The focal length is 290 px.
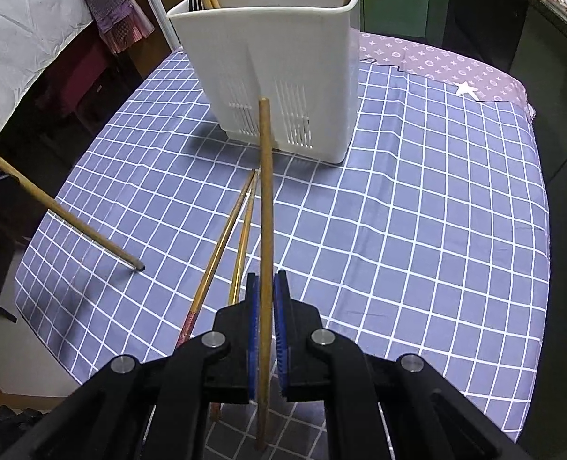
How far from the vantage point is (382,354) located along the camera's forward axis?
195 millimetres

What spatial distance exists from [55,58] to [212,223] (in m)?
1.111

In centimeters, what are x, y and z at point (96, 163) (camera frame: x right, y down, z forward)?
(-25.7, -9.0, 33.1)

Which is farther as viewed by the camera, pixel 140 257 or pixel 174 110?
pixel 174 110

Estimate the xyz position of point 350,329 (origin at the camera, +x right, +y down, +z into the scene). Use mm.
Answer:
(52, 76, 207)

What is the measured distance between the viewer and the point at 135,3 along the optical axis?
31.94 inches

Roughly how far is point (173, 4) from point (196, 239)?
1.324 m

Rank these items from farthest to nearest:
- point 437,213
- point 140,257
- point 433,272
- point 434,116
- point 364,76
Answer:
1. point 364,76
2. point 434,116
3. point 140,257
4. point 437,213
5. point 433,272

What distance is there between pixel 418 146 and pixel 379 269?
14.0 centimetres

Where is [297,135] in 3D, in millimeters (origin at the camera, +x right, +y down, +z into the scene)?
(14, -85, 250)

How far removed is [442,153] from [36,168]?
193.1 centimetres

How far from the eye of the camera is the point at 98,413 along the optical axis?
0.164ft

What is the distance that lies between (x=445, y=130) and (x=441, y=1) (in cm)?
142.8

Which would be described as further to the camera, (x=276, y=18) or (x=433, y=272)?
(x=433, y=272)

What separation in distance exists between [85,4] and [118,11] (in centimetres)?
19.0

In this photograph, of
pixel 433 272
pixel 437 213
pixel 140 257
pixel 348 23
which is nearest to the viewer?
pixel 348 23

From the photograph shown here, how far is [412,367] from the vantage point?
0.229ft

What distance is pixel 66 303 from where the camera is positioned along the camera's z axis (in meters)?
0.245

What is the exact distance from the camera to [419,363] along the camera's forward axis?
0.071 metres

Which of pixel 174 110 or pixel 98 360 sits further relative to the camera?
pixel 174 110

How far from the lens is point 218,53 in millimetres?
188

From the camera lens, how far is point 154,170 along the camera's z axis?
30.4cm

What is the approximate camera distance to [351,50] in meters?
0.163
